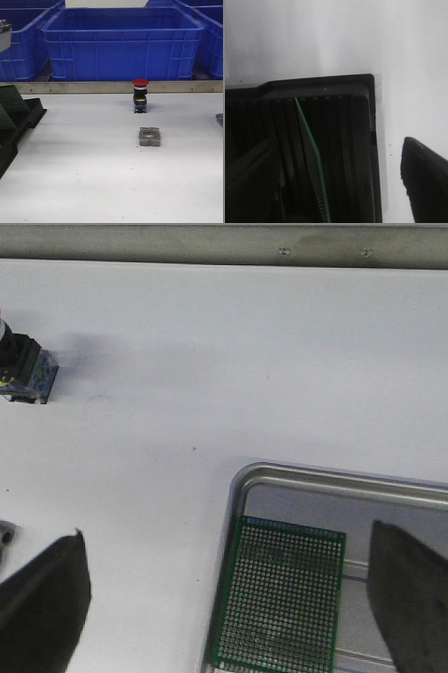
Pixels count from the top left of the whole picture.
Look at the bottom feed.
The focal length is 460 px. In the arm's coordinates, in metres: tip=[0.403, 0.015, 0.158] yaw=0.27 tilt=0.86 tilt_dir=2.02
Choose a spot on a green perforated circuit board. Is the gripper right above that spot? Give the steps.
Green perforated circuit board: at (283, 594)
Where the gripper would land: (285, 621)
Offset right in the image ≈ 0.001 m
Offset up in the image ≈ 0.013 m
Image right, in the arm's axes = (cos(yaw), sin(yaw)) = (cos(0.27), sin(0.27)) = (0.964, 0.267)
Image up, in the arm's axes = (-sin(yaw), cos(yaw)) = (-0.267, 0.964)
Move = offset right × image right + offset up × image up = 0.001 × (0.964, 0.267) + 0.013 × (-0.267, 0.964) = (-0.003, 0.013) m
Goal = tip + move = (0.403, 0.015) + (-0.003, 0.013) = (0.400, 0.028) m
Length of the move = √((-0.003)² + 0.013²) = 0.013 m
Lined up (within 0.02 m)? 0.013 < 0.02, so yes
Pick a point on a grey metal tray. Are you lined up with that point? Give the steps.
Grey metal tray: at (371, 490)
Where the gripper would land: (285, 621)
Offset right in the image ≈ 0.055 m
Offset up in the image ≈ 0.067 m
Image right, in the arm's axes = (cos(yaw), sin(yaw)) = (cos(0.27), sin(0.27)) = (0.964, 0.267)
Image up, in the arm's axes = (-sin(yaw), cos(yaw)) = (-0.267, 0.964)
Move = offset right × image right + offset up × image up = 0.055 × (0.964, 0.267) + 0.067 × (-0.267, 0.964) = (0.035, 0.079) m
Goal = tip + move = (0.403, 0.015) + (0.035, 0.079) = (0.438, 0.094) m
Length of the move = √(0.035² + 0.079²) = 0.086 m
Lined up (within 0.02 m)? 0.086 ≥ 0.02, so no
